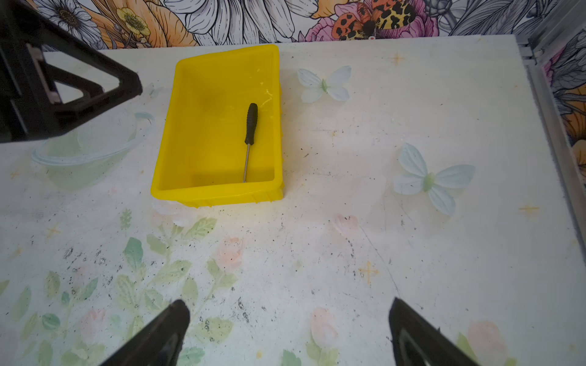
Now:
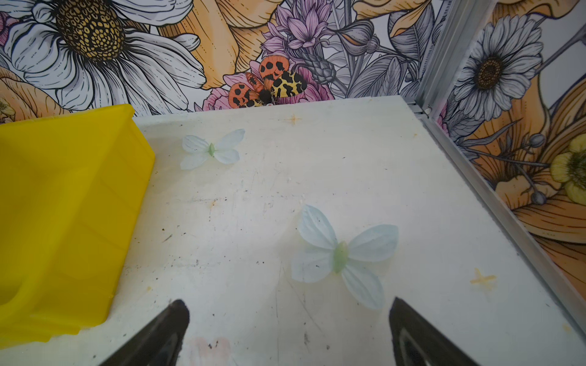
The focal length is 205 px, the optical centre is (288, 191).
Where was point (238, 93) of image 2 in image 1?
[343, 24]
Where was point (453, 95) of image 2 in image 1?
[576, 40]
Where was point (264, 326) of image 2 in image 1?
[377, 213]
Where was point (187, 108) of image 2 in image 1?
[291, 36]
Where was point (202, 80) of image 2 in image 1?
[314, 9]
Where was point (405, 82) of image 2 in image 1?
[525, 18]
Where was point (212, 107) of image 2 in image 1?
[315, 36]
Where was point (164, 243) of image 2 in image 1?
[304, 158]
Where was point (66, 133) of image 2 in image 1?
[227, 67]
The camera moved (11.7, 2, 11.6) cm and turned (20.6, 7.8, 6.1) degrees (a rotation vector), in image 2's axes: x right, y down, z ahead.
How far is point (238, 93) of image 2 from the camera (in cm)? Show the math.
Same point in image 1: (343, 24)
Lens distortion: small, but non-square pixels can throw off triangulation
Estimated depth ~ 39.6 cm
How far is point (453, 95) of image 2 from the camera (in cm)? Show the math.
Same point in image 1: (576, 40)
Lens distortion: small, but non-square pixels can throw off triangulation
Estimated depth ~ 34.8 cm
